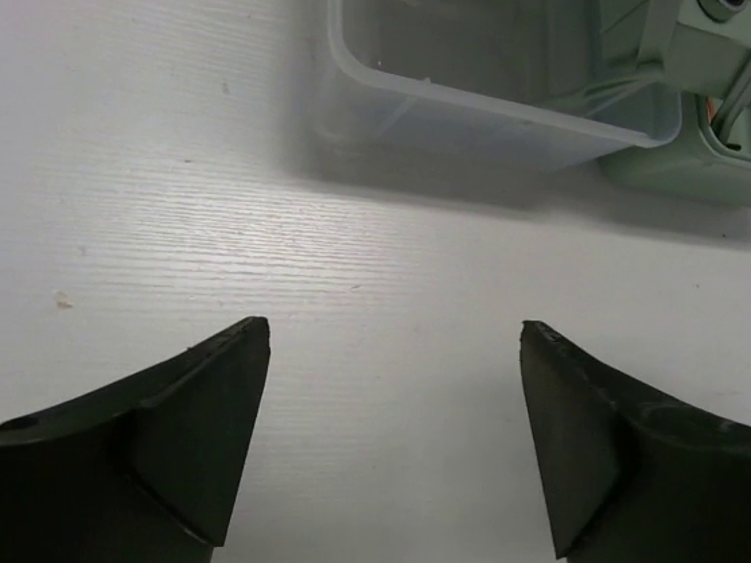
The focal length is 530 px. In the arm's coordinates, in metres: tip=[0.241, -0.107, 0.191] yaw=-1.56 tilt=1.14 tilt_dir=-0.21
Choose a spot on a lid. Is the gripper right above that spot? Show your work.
Lid: pixel (489, 78)
Going straight down, the gripper lands at: (274, 355)
Gap right in the image ≈ 0.145 m
Gap up in the image ≈ 0.208 m
Image right, in the arm's axes = (cos(yaw), sin(yaw)) = (cos(-1.56), sin(-1.56)) = (0.011, -1.000)
Image up, in the arm's axes = (-sin(yaw), cos(yaw)) = (1.000, 0.011)
Move = gap right × image right + gap up × image up = 0.145 × (0.011, -1.000) + 0.208 × (1.000, 0.011) = (0.210, -0.143) m
New position = tip + move = (0.241, -0.107) + (0.210, -0.143) = (0.451, -0.250) m
Distance to move = √(0.210² + (-0.143)²) = 0.254 m
Lined up (within 0.02 m)? 0.254 ≥ 0.02, so no
